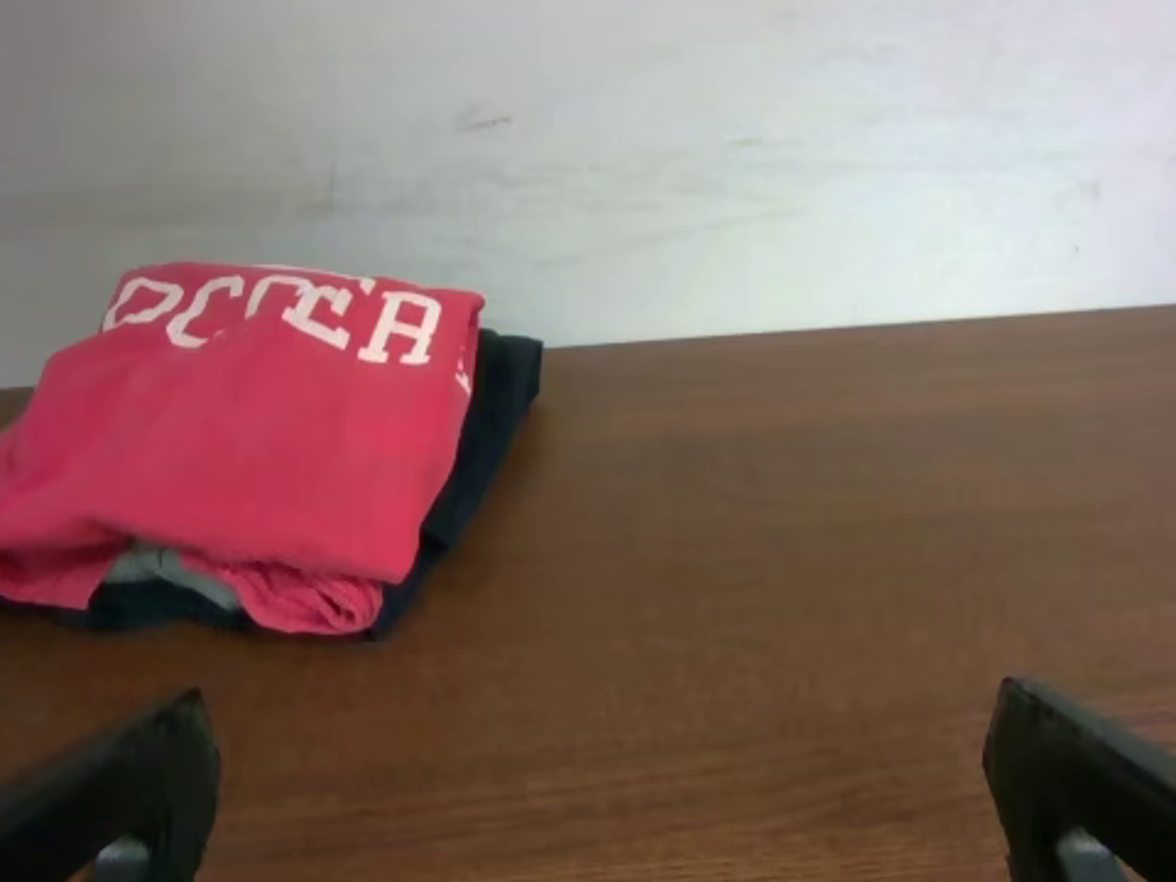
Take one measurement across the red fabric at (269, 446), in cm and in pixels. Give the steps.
Actual size ≈ 19.9 cm
Opposite edges: (17, 420), (449, 466)
Size in the image = √((449 - 17)² + (466 - 420)²) = 434 px
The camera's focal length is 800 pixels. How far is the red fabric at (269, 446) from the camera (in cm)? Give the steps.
Depth = focal length · actual size / size in the image = 800 · 19.9 / 434 = 36.7 cm
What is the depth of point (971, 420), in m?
0.501
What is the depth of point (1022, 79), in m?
0.554
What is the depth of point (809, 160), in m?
0.571
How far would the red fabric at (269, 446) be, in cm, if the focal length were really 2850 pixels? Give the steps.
Depth = focal length · actual size / size in the image = 2850 · 19.9 / 434 = 130.7 cm
